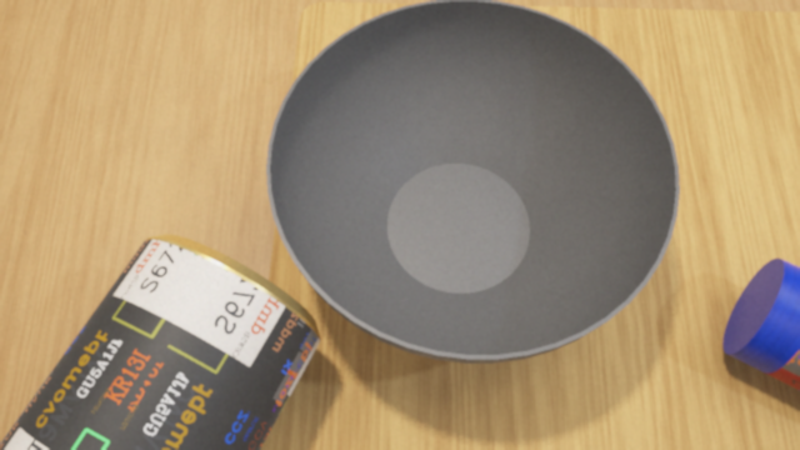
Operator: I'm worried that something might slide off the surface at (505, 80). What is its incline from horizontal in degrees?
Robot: 56 deg
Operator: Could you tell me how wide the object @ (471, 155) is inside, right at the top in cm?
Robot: 15 cm
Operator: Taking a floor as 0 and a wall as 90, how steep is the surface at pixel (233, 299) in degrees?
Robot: 23 deg
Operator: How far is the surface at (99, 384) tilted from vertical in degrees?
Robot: 80 deg
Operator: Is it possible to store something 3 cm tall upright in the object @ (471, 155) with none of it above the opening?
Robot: yes
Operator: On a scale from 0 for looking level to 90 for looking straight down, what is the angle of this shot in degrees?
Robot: 66 deg
